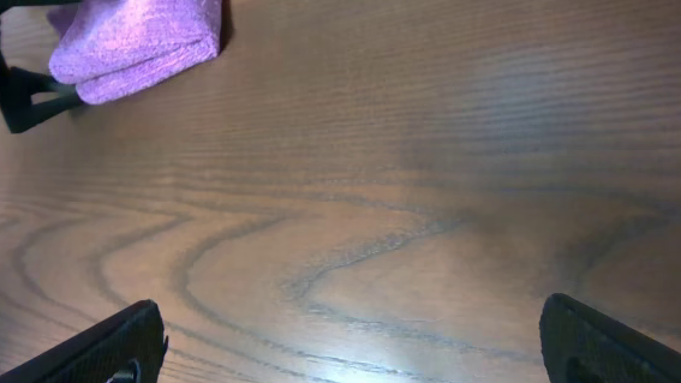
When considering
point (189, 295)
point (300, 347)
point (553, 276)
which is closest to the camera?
point (553, 276)

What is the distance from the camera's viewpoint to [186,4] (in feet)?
0.97

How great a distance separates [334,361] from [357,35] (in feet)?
0.67

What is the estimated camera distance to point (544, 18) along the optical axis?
0.21 metres

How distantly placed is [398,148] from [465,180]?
4.3 centimetres

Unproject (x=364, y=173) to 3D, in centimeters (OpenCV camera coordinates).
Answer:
(1.4, -1.1, 23.4)

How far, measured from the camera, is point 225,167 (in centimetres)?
28.2

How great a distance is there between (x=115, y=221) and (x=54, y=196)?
98 mm

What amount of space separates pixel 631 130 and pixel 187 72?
310mm

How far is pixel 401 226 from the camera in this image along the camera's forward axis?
217 millimetres

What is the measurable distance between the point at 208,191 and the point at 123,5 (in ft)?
0.56

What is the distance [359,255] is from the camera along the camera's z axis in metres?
0.22

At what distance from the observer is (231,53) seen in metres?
0.31

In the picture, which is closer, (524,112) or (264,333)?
(524,112)

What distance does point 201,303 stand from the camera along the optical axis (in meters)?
0.26

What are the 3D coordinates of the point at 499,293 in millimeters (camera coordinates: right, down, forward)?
(77, 49, 188)

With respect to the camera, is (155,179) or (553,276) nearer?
(553,276)

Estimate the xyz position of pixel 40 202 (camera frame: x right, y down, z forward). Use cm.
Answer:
(-28.7, 1.0, 37.1)

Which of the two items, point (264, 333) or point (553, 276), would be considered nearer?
point (553, 276)

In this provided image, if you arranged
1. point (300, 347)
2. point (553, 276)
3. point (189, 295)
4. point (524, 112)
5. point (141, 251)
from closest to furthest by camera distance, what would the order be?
point (553, 276) < point (524, 112) < point (300, 347) < point (189, 295) < point (141, 251)

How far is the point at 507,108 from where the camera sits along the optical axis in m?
0.21

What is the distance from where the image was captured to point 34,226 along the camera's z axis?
367mm

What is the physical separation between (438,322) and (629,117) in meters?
0.14
